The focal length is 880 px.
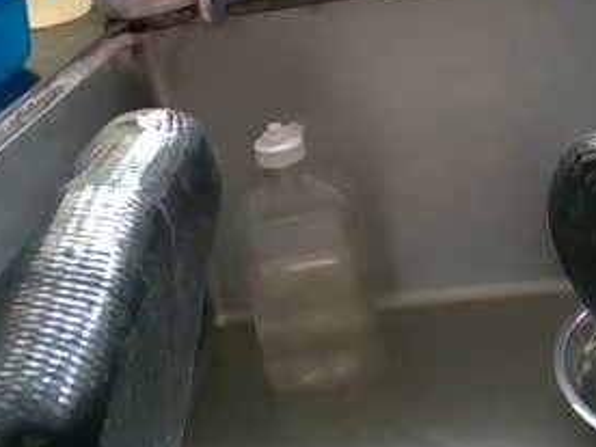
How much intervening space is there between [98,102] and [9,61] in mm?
54

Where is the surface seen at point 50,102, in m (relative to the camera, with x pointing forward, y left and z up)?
(0.436, 0.124, 0.061)

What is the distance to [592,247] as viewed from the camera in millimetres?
95

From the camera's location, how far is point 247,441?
0.522 m

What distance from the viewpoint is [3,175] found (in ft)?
1.262

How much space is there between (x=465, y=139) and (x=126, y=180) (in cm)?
48.0

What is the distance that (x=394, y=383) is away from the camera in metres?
0.541

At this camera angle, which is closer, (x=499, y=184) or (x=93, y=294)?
(x=93, y=294)

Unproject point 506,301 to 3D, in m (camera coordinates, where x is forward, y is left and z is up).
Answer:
(0.581, -0.142, -0.052)

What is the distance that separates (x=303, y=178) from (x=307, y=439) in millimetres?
150

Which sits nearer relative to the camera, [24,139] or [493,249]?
[24,139]

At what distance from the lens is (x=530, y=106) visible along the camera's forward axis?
1.712 ft

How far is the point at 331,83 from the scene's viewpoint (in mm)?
538

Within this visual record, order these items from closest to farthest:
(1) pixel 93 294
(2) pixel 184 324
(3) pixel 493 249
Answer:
(1) pixel 93 294
(2) pixel 184 324
(3) pixel 493 249

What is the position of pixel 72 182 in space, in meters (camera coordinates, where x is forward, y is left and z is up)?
(0.080, 0.020, 0.004)

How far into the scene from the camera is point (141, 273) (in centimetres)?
6.9

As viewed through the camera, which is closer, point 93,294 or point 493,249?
point 93,294

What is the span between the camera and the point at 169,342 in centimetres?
7.7

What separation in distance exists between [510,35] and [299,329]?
22.1cm

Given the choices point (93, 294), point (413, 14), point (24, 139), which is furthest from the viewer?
point (413, 14)

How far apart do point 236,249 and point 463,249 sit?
0.502 ft

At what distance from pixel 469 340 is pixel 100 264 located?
512 millimetres

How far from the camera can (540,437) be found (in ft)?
1.555
